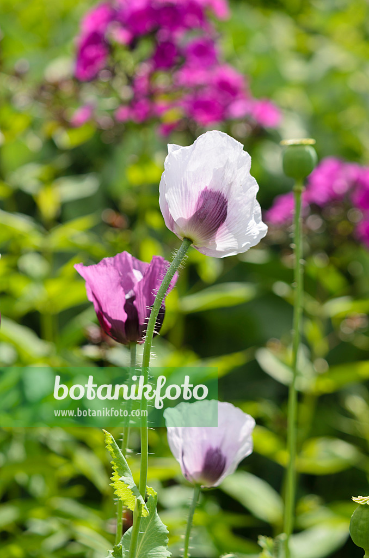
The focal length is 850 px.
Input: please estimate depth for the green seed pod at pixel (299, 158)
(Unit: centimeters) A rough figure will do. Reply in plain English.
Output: Looking through the camera, the green seed pod at pixel (299, 158) is about 78 cm away.
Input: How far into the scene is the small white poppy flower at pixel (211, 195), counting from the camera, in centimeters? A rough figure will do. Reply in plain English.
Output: The small white poppy flower at pixel (211, 195) is at a depth of 62 cm.
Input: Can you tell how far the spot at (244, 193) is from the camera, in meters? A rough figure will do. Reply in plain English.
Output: Looking through the camera, the spot at (244, 193) is about 0.63 m away.
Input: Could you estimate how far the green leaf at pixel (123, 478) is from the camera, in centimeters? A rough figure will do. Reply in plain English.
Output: In this image, the depth of the green leaf at pixel (123, 478) is roughly 57 cm.
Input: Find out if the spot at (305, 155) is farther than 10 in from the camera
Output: Yes.
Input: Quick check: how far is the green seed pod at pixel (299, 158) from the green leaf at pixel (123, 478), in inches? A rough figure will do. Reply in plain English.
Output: distance from the green seed pod at pixel (299, 158) to the green leaf at pixel (123, 478) is roughly 14 in
